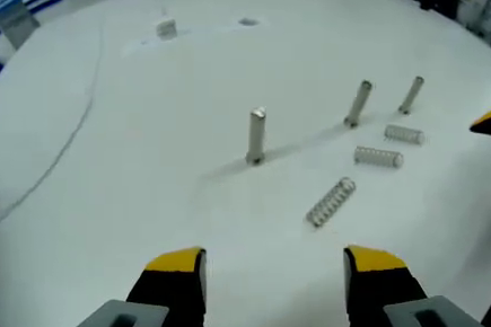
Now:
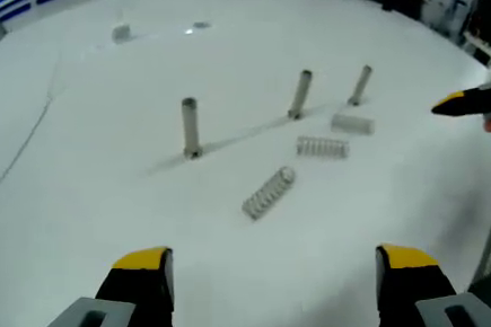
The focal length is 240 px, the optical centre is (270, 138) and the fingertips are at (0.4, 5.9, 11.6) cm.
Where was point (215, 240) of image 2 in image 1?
[278, 248]
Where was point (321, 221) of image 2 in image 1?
[376, 231]
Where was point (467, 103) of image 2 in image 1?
out of view
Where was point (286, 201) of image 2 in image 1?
[345, 210]
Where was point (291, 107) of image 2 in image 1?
[348, 116]
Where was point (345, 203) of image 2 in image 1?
[398, 214]
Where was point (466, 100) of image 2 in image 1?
out of view
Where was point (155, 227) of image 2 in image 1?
[215, 233]
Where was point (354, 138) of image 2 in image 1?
[406, 148]
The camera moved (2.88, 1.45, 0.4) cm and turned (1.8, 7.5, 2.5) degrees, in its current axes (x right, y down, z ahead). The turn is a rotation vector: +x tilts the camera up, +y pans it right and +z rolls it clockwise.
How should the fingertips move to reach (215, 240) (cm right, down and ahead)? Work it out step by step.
Match in image 1: (278, 248)
Lens distortion: too large to triangulate
Depth by eye ≈ 15.9 cm
Right of the camera ≈ -4.0 cm
Down from the camera ≈ 7.4 cm
From the fingertips = (right, down, depth) - fingertips = (-4.0, 7.4, 15.9) - (0.4, 5.9, 11.6) = (-4.4, 1.5, 4.3) cm
Between the fingers? no
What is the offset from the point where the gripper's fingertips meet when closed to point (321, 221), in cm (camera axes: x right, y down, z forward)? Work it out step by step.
Match in image 1: (376, 231)
Lens distortion: too large to triangulate
Depth by eye ≈ 18.4 cm
Right of the camera ≈ 4.1 cm
Down from the camera ≈ 6.7 cm
From the fingertips = (right, down, depth) - fingertips = (4.1, 6.7, 18.4) - (0.4, 5.9, 11.6) = (3.7, 0.8, 6.8) cm
Between the fingers? no
